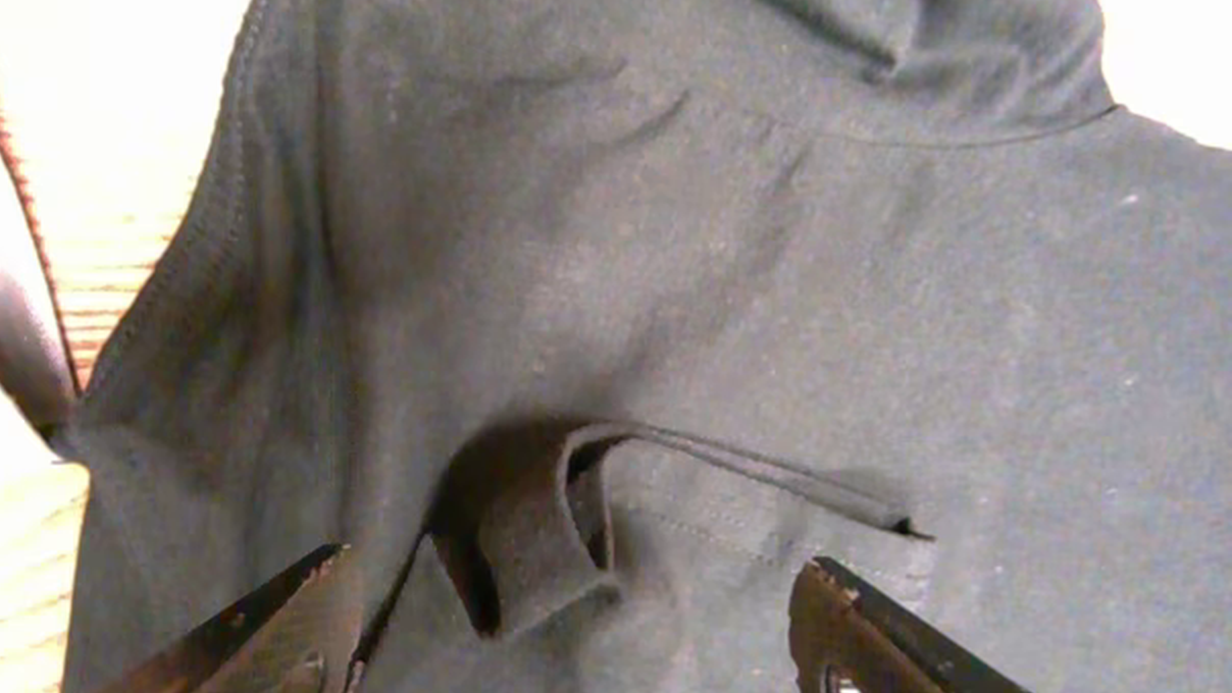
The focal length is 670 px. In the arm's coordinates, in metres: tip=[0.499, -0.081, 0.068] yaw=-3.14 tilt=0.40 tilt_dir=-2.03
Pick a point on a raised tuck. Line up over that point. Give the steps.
Raised tuck: pixel (529, 530)
Spot straight below the gripper: (523, 452)
Gap right in the image: about 0.000 m
Gap up in the image: about -0.014 m
Image right, in the arm's axes = (cos(yaw), sin(yaw)) = (cos(-3.14), sin(-3.14)) = (-1.000, -0.002)
Image up, in the arm's axes = (-sin(yaw), cos(yaw)) = (0.002, -1.000)
Move = gap right * image right + gap up * image up = 0.000 * (-1.000, -0.002) + (-0.014) * (0.002, -1.000) = (0.000, 0.014) m
New position = tip + move = (0.499, -0.081) + (0.000, 0.014) = (0.499, -0.067) m
Length of the move = sqrt(0.000^2 + 0.014^2) = 0.014 m
Lined up already (within 0.02 m)? 0.014 < 0.02, so yes
